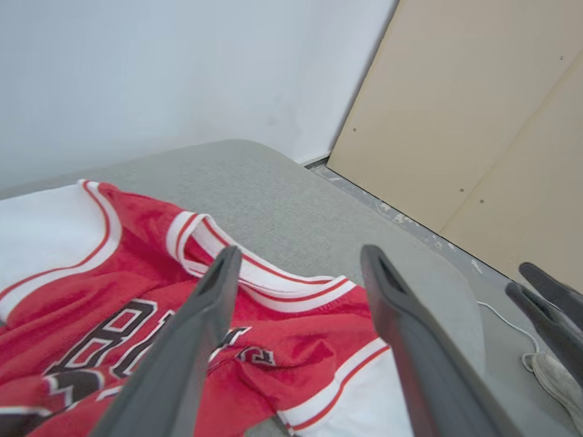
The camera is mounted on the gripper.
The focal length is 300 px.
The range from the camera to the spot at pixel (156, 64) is 18.3 in.
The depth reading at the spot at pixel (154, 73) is 18.5 in.
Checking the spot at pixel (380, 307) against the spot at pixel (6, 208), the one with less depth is the spot at pixel (380, 307).
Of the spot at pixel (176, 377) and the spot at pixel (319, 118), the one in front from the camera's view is the spot at pixel (176, 377).
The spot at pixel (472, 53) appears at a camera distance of 37.4 in.
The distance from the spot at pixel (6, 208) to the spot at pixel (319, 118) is 38.4 in.
